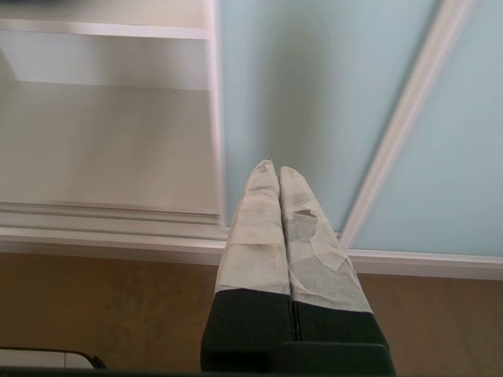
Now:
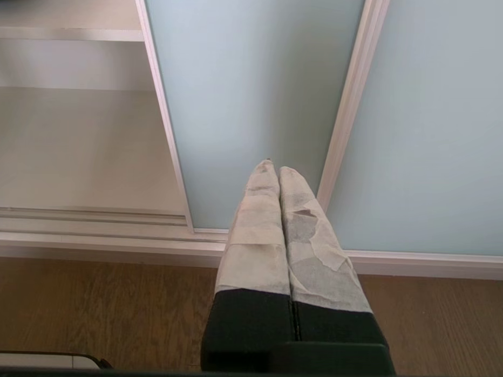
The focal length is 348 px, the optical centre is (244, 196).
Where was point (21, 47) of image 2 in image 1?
[45, 41]
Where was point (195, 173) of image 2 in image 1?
[237, 172]
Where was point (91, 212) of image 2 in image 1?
[120, 209]
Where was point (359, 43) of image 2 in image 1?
[429, 46]
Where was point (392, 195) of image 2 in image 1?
[434, 197]
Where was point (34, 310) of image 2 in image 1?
[64, 308]
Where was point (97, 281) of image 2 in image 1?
[127, 279]
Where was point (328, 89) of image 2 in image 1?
[387, 91]
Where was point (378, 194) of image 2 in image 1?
[421, 195]
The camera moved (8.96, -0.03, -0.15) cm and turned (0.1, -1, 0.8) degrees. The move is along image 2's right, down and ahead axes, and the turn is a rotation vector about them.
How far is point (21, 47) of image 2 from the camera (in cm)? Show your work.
Match in image 1: (45, 41)
Lens distortion: small
Corrected for the turn = (45, 41) rotated by (-0.1, 1, -0.8) degrees = (51, 46)
Parallax in x = 51 - 21 = 30 px
Pixels from centre = 51 - 244 = -193 px
Depth = (focal length × move right - pixels from centre × move ahead) / parallax = (348 × 8.96 - (-193) × (-0.15)) / 30 = (3118.08 - 28.95) / 30 = 3089.13 / 30 = 103.0 cm
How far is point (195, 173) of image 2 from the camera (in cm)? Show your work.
Match in image 1: (237, 172)
Lens distortion: small
Corrected for the turn = (237, 172) rotated by (-0.1, 1, -0.8) degrees = (243, 173)
Parallax in x = 243 - 195 = 48 px
Pixels from centre = 243 - 244 = -1 px
Depth = (focal length × move right - pixels from centre × move ahead) / parallax = (348 × 8.96 - (-1) × (-0.15)) / 48 = (3118.08 - 0.15) / 48 = 3117.93 / 48 = 65.0 cm
